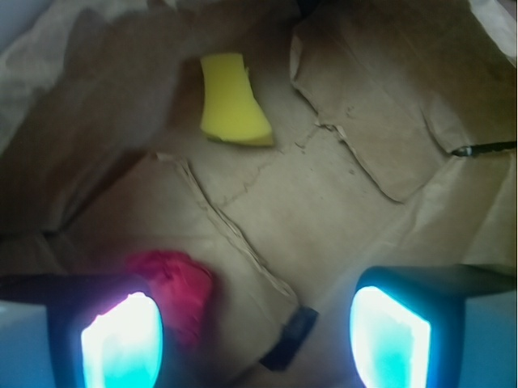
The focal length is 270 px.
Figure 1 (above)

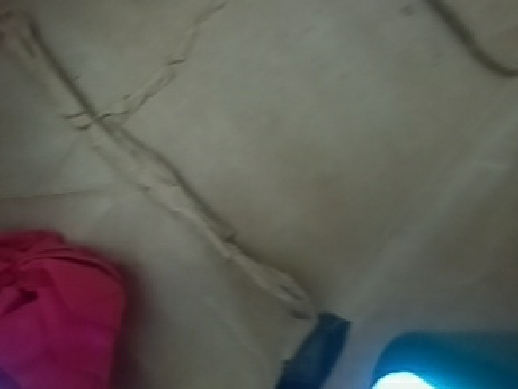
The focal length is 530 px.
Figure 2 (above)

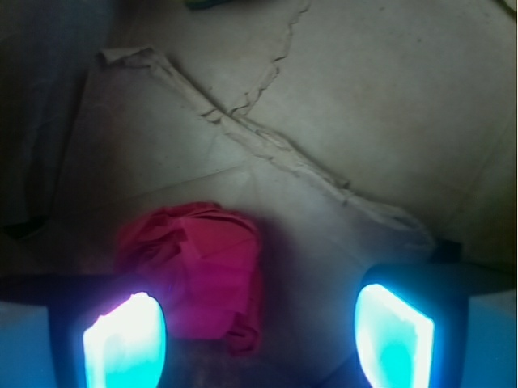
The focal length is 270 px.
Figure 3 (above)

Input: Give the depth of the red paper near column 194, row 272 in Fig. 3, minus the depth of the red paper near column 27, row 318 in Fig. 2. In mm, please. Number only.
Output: -42
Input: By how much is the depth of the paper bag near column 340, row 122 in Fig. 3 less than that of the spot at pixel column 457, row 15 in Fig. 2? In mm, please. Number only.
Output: 79
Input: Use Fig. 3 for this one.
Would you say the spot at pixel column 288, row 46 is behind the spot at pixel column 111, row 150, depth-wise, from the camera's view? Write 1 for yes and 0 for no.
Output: 0
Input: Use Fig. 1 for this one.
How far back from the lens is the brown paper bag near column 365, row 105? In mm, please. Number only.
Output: 207
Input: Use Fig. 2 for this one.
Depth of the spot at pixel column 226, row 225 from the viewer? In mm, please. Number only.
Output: 180
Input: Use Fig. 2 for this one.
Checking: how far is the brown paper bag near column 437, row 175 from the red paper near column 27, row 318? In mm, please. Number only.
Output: 144
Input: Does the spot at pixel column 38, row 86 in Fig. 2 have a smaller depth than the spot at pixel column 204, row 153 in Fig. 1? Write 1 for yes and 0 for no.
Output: 1
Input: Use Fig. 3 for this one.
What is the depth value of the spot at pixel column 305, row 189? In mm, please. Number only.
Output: 114
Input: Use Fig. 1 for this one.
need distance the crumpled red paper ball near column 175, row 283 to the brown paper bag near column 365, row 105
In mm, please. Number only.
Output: 191
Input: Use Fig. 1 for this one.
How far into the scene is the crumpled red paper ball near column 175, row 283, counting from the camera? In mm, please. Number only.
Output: 157
